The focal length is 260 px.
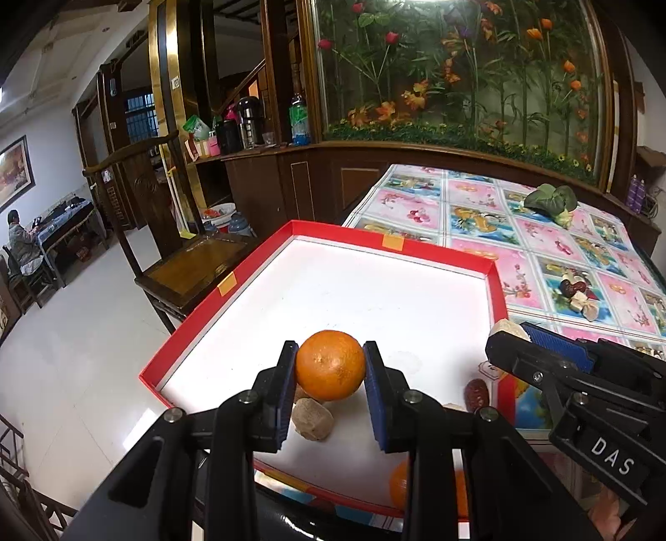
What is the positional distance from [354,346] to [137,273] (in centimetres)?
104.1

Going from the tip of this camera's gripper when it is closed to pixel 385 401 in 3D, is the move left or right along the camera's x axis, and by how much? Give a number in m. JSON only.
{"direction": "right", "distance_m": 0.018}

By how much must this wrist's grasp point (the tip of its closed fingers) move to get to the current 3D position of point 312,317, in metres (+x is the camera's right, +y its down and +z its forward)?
(-0.016, -0.002, 0.100)

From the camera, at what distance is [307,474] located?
0.413 ft

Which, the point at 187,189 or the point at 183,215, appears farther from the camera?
the point at 183,215

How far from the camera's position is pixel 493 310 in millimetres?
216

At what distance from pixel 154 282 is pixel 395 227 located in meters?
0.85

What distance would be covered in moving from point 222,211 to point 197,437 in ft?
6.23

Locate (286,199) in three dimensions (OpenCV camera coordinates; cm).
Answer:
(-26.4, -49.1, 147.8)

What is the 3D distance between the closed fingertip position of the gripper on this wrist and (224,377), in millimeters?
106

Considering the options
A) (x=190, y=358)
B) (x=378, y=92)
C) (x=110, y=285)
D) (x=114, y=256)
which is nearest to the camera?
(x=190, y=358)

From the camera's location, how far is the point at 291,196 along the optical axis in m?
1.49

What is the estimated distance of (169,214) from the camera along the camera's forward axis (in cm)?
88.0

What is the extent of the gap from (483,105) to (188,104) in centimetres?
196.1

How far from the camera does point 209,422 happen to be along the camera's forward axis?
6.6cm

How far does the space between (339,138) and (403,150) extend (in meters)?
0.39

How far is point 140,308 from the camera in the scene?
1402mm

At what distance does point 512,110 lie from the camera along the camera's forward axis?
873 millimetres

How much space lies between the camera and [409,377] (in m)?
0.18

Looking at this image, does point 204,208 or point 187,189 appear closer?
point 187,189

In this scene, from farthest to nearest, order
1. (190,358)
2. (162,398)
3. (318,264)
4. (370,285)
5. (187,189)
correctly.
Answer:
(187,189) > (318,264) > (370,285) > (190,358) > (162,398)

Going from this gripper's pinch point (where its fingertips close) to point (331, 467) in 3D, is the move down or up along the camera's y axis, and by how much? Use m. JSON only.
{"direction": "down", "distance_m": 0.081}

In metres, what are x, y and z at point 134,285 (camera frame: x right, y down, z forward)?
(-1.592, 0.033, 1.640)

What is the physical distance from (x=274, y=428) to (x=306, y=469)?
0.10 meters

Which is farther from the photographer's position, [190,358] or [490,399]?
[190,358]

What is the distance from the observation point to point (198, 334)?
0.677ft

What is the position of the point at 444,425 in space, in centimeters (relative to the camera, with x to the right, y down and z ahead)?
(3.3, 4.2, 6.1)
